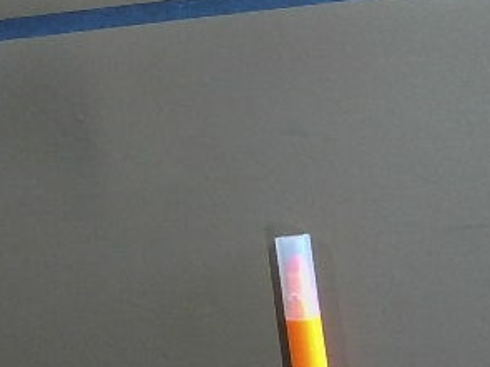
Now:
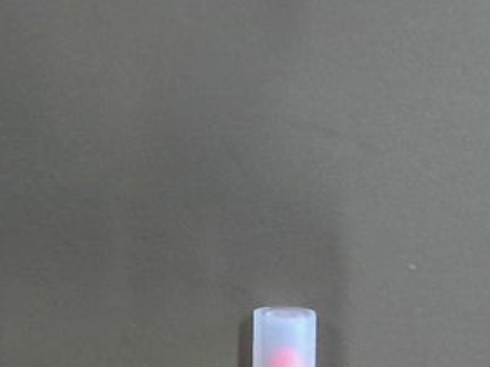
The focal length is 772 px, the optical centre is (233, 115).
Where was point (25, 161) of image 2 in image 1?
[135, 174]
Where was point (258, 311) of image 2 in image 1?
[277, 238]
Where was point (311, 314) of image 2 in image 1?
[307, 236]
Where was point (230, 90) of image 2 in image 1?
[243, 117]
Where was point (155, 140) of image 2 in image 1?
[205, 151]
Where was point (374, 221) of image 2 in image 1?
[335, 179]
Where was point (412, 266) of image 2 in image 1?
[360, 201]
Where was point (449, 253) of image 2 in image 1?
[380, 190]
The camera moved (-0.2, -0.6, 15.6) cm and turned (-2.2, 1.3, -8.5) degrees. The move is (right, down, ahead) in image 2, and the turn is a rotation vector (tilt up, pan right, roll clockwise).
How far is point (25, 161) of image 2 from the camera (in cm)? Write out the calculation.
Same point in image 1: (135, 174)
Lens distortion: small
Corrected for the turn = (135, 174) rotated by (2.2, -1.3, 8.5) degrees = (112, 128)
Parallax in x = 112 - 25 = 87 px
Pixels from centre = 112 - 233 = -121 px
Depth = (focal length × move right - pixels from centre × move ahead) / parallax = (772 × (-0.2) - (-121) × 15.6) / 87 = (-154.4 - (-1887.6)) / 87 = 1733.2 / 87 = 19.9 cm
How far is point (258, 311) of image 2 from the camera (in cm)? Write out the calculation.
Same point in image 1: (277, 238)
Lens distortion: small
Corrected for the turn = (277, 238) rotated by (2.2, -1.3, 8.5) degrees = (243, 212)
Parallax in y = 212 - 311 = -99 px
Pixels from centre = 212 - 115 = 97 px
Depth = (focal length × move down - pixels from centre × move ahead) / parallax = (772 × (-0.6) - 97 × 15.6) / (-99) = (-463.2 - 1513.2) / (-99) = -1976.4 / (-99) = 20.0 cm
